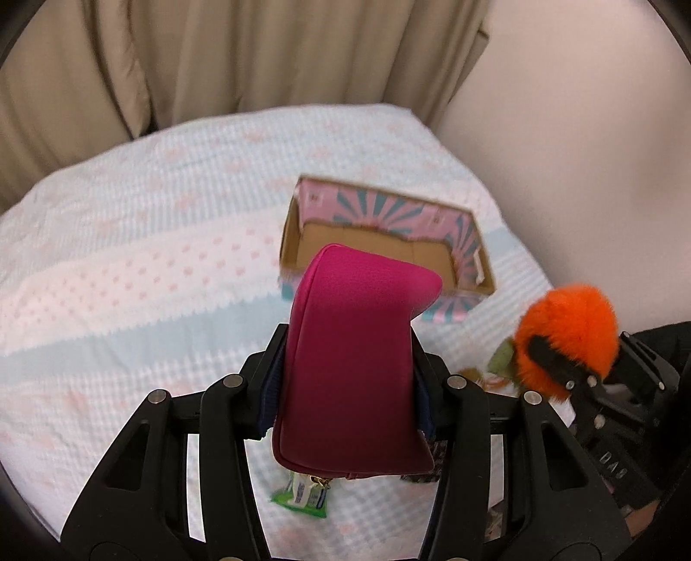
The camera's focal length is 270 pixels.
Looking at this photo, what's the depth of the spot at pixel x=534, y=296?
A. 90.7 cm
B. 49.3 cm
B
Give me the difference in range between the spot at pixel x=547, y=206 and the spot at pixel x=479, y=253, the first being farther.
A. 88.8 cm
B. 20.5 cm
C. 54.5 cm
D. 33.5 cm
B
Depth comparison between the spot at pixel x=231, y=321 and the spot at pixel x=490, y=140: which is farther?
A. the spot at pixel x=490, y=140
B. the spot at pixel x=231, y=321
A
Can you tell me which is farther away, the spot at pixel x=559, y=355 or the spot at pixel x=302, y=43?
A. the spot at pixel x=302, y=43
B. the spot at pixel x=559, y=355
A
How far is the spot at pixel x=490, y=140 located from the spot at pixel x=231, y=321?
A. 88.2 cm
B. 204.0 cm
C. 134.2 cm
A
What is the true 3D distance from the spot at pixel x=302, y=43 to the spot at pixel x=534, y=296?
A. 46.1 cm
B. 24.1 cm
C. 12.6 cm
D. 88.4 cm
D
